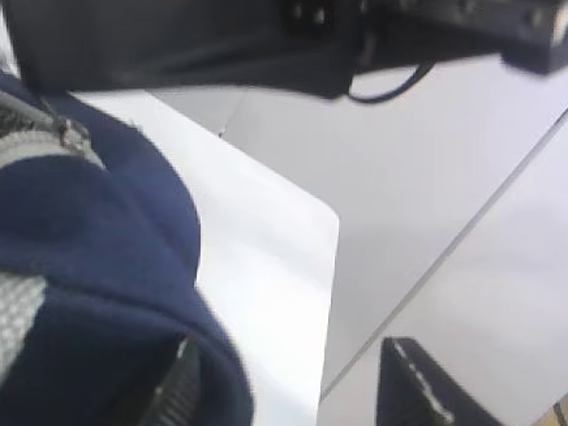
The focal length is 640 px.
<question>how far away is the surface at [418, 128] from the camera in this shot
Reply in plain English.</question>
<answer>Relative to the camera, the surface at [418, 128] sits at a depth of 96.3 cm.</answer>
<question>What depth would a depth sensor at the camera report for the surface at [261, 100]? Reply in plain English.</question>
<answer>From where the picture was taken, the surface at [261, 100] is about 96.0 cm away.</answer>
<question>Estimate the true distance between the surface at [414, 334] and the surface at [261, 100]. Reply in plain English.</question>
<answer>A straight line from the surface at [414, 334] to the surface at [261, 100] would be 52.6 cm long.</answer>
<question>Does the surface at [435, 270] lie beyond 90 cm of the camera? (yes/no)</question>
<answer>Yes.</answer>
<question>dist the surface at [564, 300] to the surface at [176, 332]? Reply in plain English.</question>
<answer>A string stretched from the surface at [564, 300] to the surface at [176, 332] would measure 114.1 cm.</answer>
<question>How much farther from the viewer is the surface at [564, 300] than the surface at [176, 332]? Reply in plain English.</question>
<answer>The front-to-back separation from the surface at [176, 332] back to the surface at [564, 300] is 101.4 cm.</answer>
